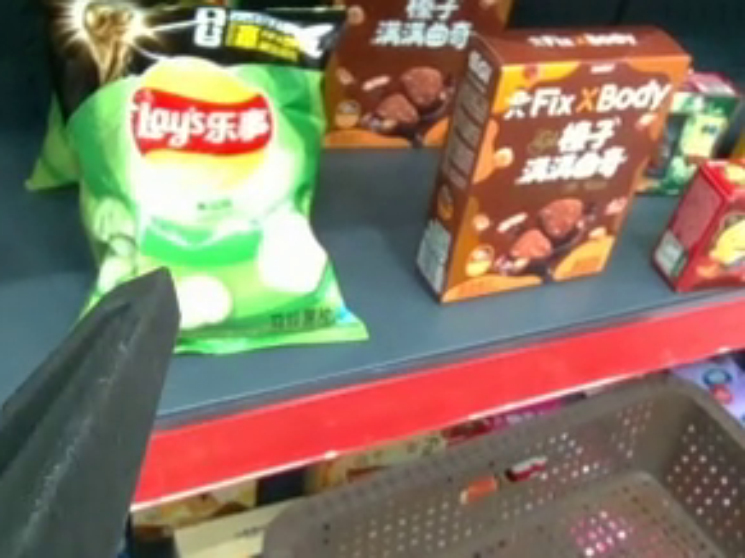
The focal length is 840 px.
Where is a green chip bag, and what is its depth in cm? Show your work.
Pixel: (188, 80)
Edge pixels: (187, 4), (210, 351)
Apparent size = sqrt((210 - 187)^2 + (351 - 4)^2) = 348 px
Actual size: about 19.2 cm
Depth = focal length * actual size / apparent size = 840 * 19.2 / 348 = 46.3 cm
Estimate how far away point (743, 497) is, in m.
0.616
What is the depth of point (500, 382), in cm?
55.6
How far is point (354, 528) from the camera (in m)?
0.523
